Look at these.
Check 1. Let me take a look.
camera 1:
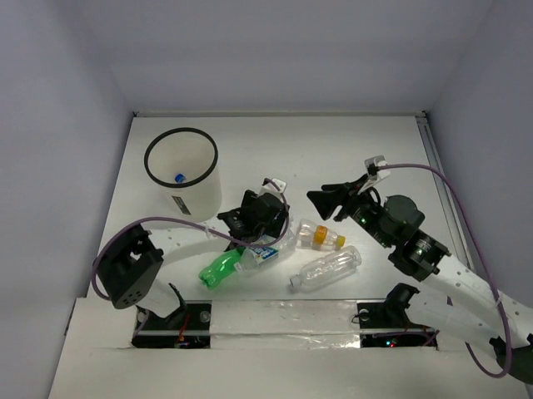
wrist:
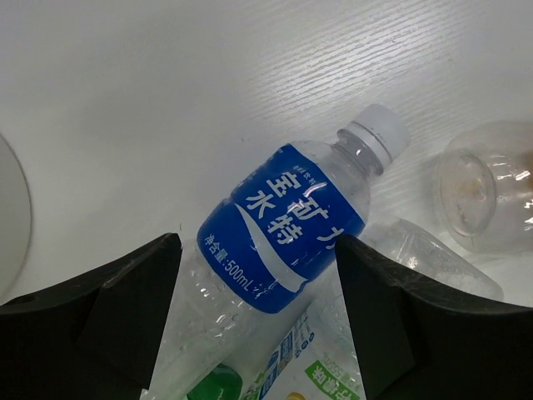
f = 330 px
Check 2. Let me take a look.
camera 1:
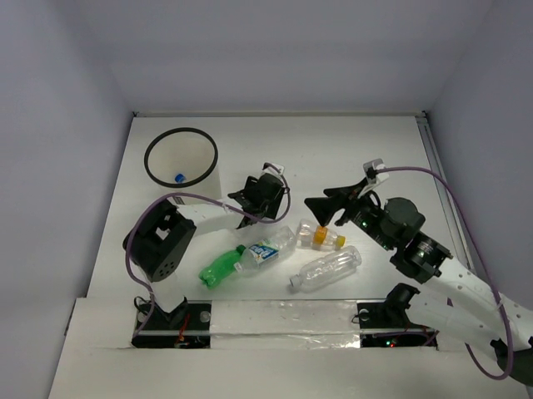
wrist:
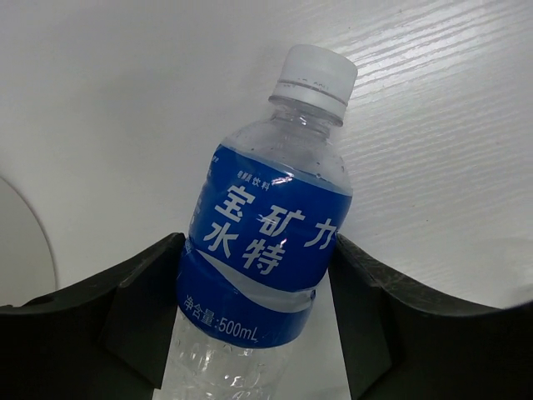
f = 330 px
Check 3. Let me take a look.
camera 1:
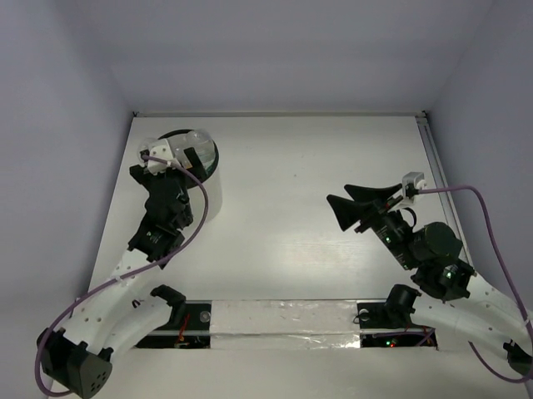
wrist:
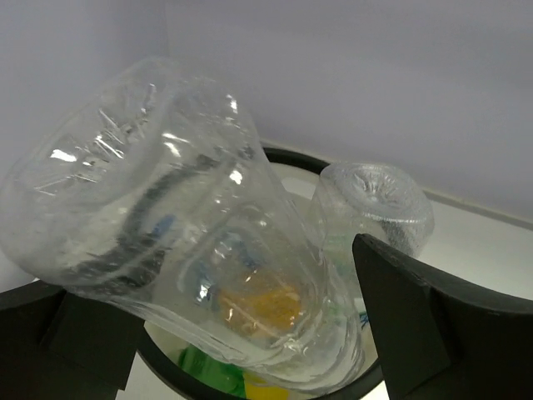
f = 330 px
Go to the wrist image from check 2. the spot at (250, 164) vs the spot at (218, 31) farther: The spot at (218, 31)
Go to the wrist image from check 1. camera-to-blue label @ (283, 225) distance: 0.141 m
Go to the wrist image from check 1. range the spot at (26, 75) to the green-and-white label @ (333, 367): 0.257 m
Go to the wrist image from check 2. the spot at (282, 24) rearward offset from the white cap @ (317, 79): 0.048 m
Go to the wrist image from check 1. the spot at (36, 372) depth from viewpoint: 0.062 m
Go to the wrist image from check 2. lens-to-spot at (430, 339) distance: 0.054 m
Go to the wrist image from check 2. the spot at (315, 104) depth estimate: 0.118 m
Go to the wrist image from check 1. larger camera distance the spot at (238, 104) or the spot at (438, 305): The spot at (238, 104)
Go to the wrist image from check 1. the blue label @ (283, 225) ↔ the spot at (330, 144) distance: 0.078 m
